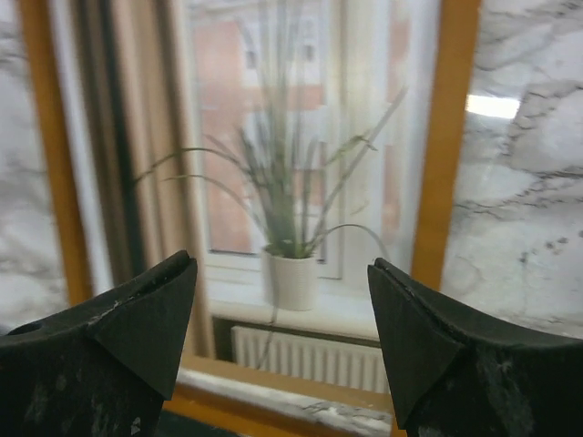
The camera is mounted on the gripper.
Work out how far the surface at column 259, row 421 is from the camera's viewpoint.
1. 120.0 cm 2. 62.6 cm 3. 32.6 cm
3.

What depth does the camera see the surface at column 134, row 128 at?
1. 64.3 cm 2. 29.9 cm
2.

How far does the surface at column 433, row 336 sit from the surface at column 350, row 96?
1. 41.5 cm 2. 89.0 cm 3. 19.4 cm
3.

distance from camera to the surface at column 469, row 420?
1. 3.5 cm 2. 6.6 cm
2.

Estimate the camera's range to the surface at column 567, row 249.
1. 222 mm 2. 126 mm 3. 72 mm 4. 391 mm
1.

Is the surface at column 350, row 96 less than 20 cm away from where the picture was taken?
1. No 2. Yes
1.

